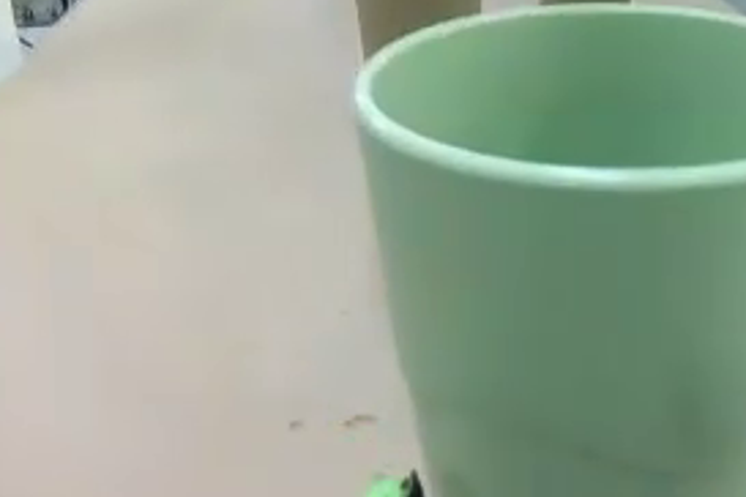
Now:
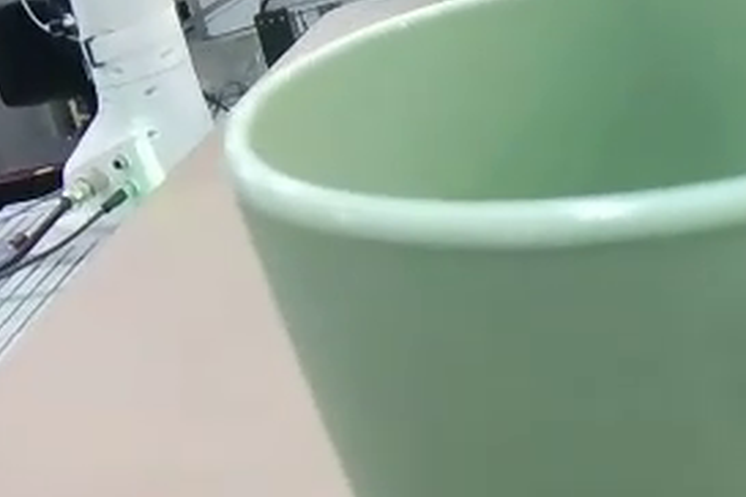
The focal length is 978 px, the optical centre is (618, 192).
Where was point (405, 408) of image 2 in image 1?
[430, 217]
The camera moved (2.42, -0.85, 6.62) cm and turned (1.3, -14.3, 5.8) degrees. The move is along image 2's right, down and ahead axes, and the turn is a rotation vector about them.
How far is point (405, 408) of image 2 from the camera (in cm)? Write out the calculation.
Same point in image 1: (430, 217)
Lens distortion: small
Without the rotation = (430, 217) rotated by (-1.3, 14.3, -5.8) degrees = (681, 245)
Shift in x = 681 - 405 = 276 px
Pixels from centre = 681 - 618 = 63 px
Depth = (focal length · move right - pixels from centre · move ahead) / shift = (978 · 2.42 - 63 · 6.62) / 276 = (2366.76 - 417.06) / 276 = 1949.7 / 276 = 7.1 cm
